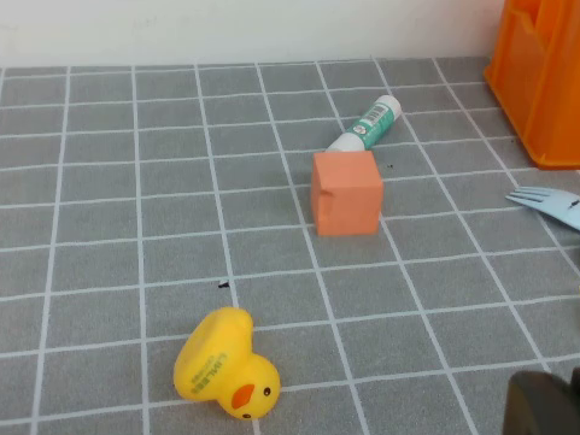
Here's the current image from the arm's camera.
Work out how far point (25, 210) is from point (70, 217). Answer in centimeters. Just the number.
Answer: 3.0
Work out how far point (53, 272) is from point (388, 186). Answer in centimeters. Just the number.
Answer: 22.1
Work out how far point (273, 257) is from point (261, 54). Answer in centimeters. Just the number.
Answer: 25.5
Is it point (25, 210) or point (261, 54) that's farther from the camera?
Answer: point (261, 54)
camera to point (388, 186) longer than camera to point (53, 272)? True or false?
Answer: true
distance camera point (273, 257)
Answer in centimeters. Just the number.
Answer: 42.9
